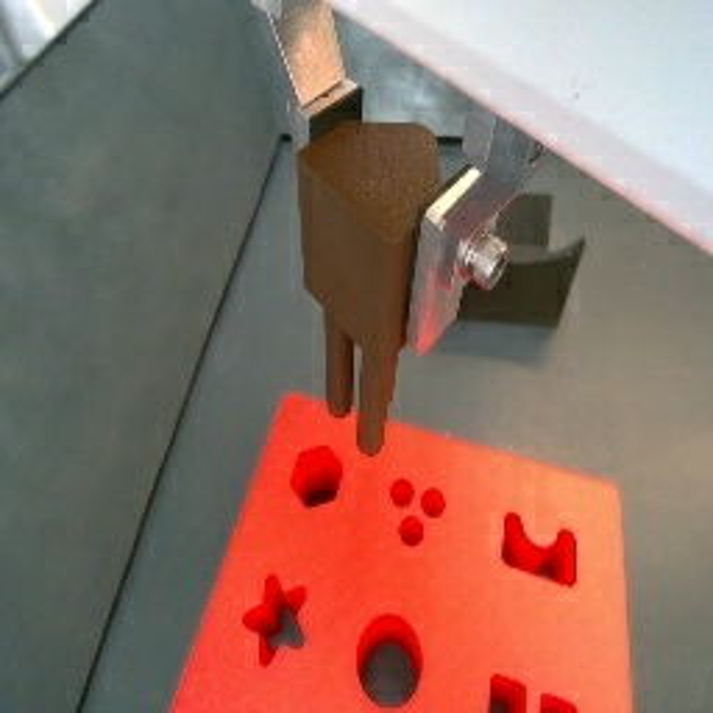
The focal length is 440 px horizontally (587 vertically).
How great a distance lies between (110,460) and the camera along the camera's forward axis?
32.8 cm

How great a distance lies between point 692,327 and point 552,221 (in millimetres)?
151

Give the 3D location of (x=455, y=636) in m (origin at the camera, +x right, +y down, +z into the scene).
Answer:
(0.059, 0.115, 0.240)

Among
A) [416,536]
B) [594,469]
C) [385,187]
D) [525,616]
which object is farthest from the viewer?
[594,469]

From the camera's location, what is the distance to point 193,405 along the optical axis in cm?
38.9

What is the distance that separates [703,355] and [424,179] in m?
0.38

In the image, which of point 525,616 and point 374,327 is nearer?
point 374,327

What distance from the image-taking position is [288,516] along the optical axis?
11.03 inches

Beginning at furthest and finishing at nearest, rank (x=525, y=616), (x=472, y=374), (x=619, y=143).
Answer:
1. (x=472, y=374)
2. (x=525, y=616)
3. (x=619, y=143)

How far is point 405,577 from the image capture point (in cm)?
25.7

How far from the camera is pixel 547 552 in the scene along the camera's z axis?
10.47 inches

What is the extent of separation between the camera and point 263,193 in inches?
21.01

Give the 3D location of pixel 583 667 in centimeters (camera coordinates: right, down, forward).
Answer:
(12.4, 12.2, 22.8)

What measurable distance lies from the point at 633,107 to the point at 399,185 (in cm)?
6.6

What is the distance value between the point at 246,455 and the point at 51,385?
0.480 ft

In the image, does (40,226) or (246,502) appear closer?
(246,502)

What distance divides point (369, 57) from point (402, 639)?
1.657 feet

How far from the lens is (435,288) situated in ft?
0.38

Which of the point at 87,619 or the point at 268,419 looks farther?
the point at 268,419

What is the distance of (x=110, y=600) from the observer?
0.999ft

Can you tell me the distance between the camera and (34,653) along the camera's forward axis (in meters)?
0.27

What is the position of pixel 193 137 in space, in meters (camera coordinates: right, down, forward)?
(-0.166, -0.179, 0.466)

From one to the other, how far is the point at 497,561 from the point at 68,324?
330mm
